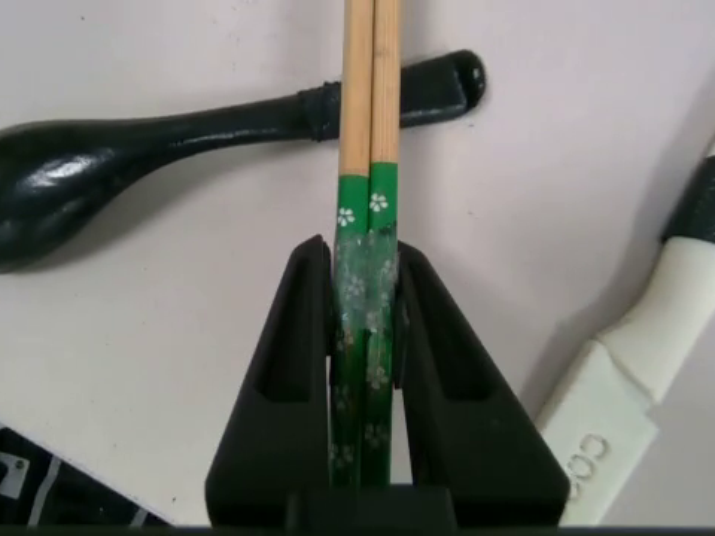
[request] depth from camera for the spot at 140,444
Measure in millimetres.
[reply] 139 millimetres
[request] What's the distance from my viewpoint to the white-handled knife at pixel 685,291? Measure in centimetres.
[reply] 14.4 centimetres
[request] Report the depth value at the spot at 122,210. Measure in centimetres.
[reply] 14.1 centimetres
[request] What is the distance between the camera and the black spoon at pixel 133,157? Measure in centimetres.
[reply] 12.3 centimetres
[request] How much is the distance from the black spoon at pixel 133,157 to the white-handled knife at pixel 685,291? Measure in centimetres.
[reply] 15.7 centimetres
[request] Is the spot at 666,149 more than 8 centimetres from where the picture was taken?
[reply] Yep
